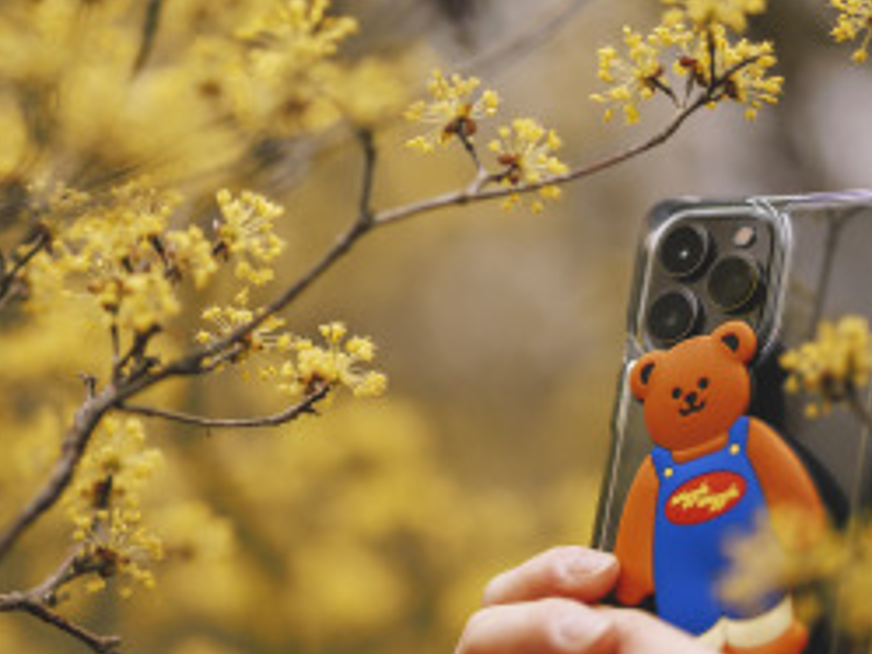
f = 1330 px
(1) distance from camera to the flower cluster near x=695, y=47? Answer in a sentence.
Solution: The distance between the lens and the flower cluster near x=695, y=47 is 363 millimetres.
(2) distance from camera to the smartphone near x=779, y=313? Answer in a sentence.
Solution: The distance between the lens and the smartphone near x=779, y=313 is 360 millimetres.
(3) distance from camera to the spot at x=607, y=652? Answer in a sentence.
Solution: The distance between the lens and the spot at x=607, y=652 is 328 millimetres.
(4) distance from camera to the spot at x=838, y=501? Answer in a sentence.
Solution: The distance between the lens and the spot at x=838, y=501 is 328 millimetres.
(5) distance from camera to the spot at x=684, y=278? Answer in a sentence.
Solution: The distance between the lens and the spot at x=684, y=278 is 385 millimetres.
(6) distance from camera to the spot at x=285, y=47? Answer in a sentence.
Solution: The distance between the lens and the spot at x=285, y=47 is 371 millimetres.
